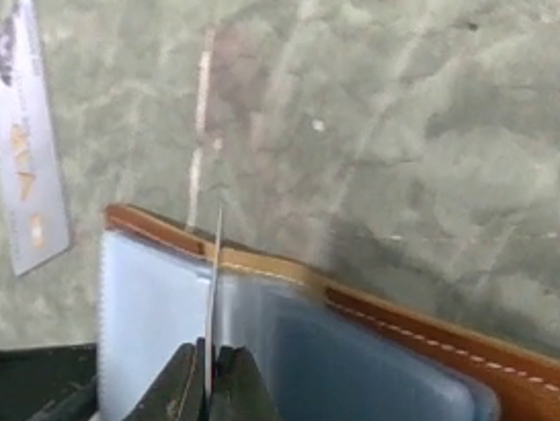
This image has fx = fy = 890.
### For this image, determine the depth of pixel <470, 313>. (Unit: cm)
14 cm

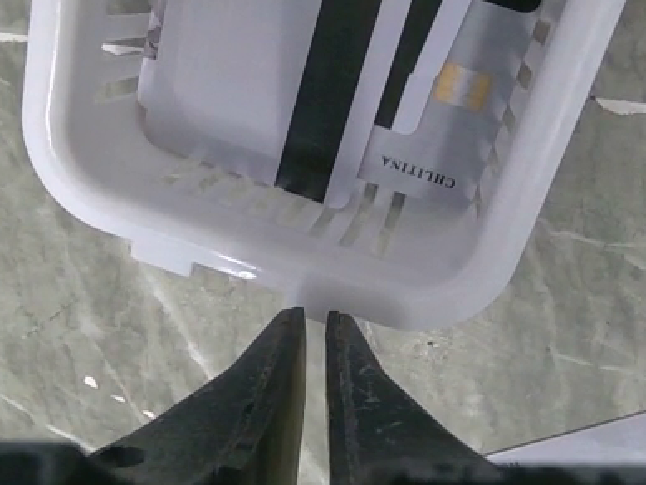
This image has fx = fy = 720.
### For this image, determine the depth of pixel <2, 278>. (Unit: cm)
22 cm

